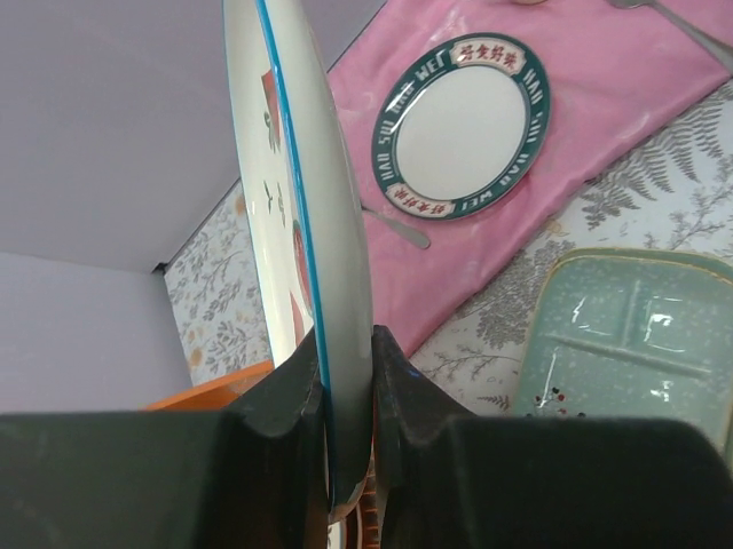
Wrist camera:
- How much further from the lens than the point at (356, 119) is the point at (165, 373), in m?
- 0.171 metres
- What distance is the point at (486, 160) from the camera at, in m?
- 0.445 metres
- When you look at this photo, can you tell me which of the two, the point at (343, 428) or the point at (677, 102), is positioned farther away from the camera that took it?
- the point at (677, 102)
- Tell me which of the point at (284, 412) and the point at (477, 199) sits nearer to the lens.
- the point at (284, 412)
